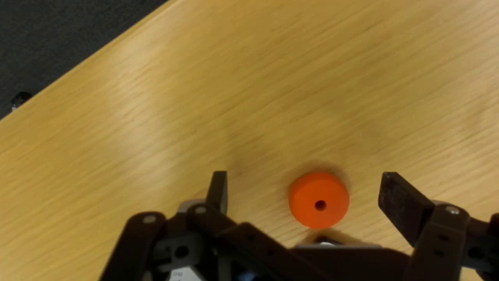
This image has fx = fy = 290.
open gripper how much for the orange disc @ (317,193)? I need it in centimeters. Around 4 centimeters
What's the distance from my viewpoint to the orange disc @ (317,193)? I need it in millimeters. Around 173 millimeters
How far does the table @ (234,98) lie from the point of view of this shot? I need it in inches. Around 6 inches
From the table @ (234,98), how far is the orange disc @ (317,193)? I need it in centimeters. Around 8 centimeters
